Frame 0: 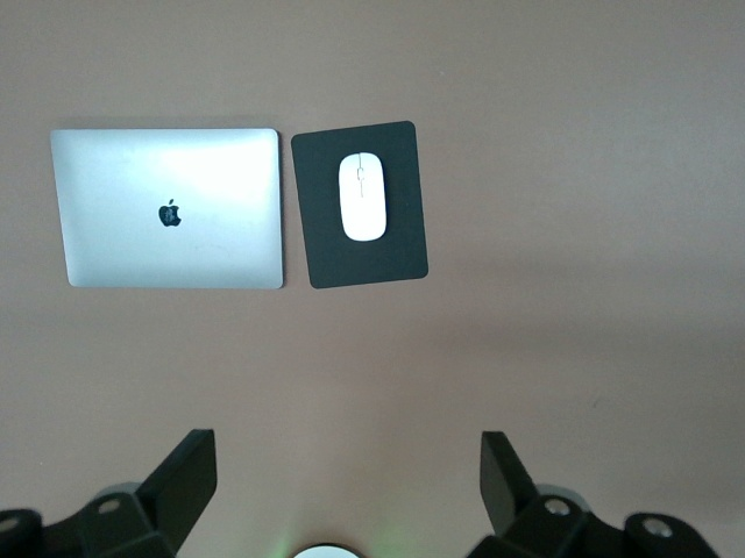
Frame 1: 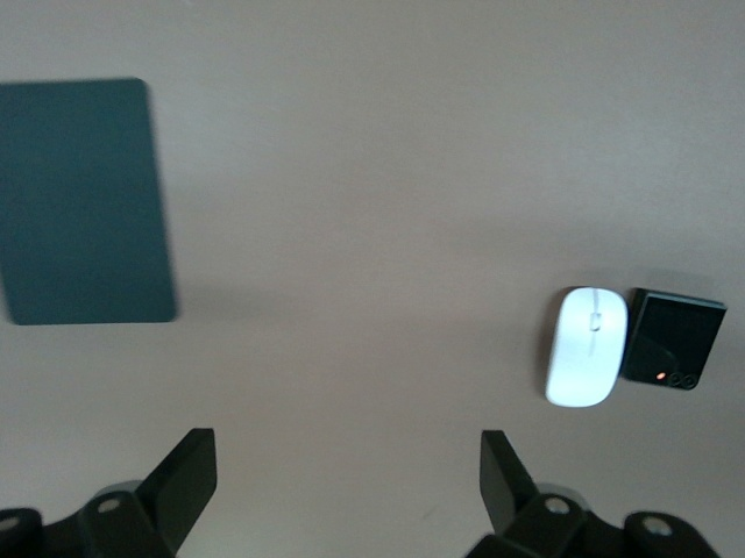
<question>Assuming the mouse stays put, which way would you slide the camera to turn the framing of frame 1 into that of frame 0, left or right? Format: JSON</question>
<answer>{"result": "right"}</answer>
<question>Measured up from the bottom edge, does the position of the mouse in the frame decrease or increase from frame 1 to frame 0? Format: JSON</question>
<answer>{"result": "increase"}</answer>
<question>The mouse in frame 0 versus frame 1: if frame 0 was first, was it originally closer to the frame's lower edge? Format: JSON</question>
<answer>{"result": "no"}</answer>
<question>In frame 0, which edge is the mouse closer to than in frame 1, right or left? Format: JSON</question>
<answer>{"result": "left"}</answer>
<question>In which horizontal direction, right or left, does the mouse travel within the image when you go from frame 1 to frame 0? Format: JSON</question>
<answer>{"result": "left"}</answer>
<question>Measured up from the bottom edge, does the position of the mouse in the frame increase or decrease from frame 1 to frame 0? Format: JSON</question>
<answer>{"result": "increase"}</answer>
